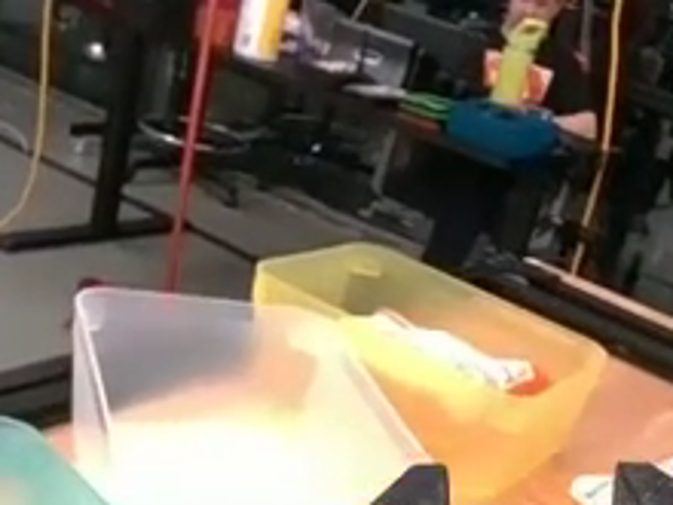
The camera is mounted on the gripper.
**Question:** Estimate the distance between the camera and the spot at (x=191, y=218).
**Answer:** 3.48 m

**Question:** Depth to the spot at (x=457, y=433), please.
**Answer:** 0.51 m

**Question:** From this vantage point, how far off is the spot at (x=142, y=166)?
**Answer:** 3.79 m

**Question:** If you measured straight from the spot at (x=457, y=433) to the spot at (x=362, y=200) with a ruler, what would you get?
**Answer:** 3.16 m

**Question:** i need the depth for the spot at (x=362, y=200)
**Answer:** 3.66 m

